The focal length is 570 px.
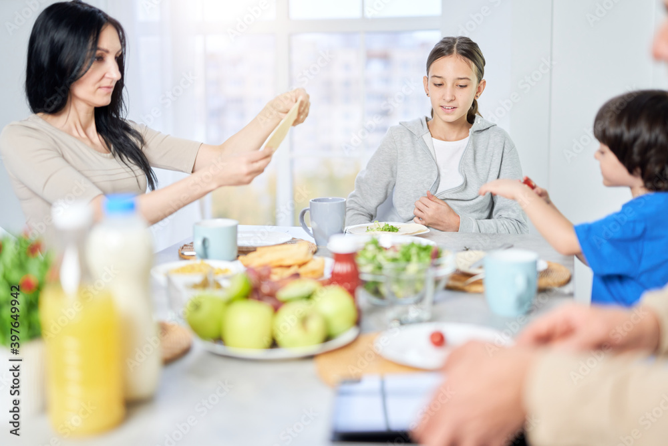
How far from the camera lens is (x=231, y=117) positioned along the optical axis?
384 centimetres

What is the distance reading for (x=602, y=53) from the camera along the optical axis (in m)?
2.95

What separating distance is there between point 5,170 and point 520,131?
9.83 feet

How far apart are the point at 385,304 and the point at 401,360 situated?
0.27m

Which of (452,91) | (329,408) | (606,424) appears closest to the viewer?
(606,424)

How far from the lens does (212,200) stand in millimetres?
3941

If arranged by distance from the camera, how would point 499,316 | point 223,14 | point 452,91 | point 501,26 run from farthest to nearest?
point 223,14 > point 501,26 > point 452,91 > point 499,316

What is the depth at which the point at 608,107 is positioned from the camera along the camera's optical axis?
149 centimetres

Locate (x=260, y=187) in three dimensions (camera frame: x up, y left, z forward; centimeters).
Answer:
(24, 50, 394)

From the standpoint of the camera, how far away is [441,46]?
2.33 meters

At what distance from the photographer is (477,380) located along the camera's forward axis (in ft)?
2.07

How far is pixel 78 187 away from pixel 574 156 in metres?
2.49

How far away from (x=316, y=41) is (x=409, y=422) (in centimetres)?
314

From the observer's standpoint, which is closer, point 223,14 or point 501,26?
point 501,26

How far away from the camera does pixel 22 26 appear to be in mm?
3434

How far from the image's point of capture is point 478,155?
2.34m

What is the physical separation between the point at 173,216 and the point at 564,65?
94.8 inches

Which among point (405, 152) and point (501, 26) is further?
point (501, 26)

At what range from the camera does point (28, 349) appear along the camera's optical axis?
69 centimetres

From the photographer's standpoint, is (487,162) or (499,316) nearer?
(499,316)

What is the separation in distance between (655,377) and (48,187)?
152 centimetres

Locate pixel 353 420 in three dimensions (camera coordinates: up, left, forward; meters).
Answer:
(-0.23, -0.02, 0.68)

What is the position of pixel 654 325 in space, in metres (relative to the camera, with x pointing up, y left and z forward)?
(-0.16, -0.50, 0.88)
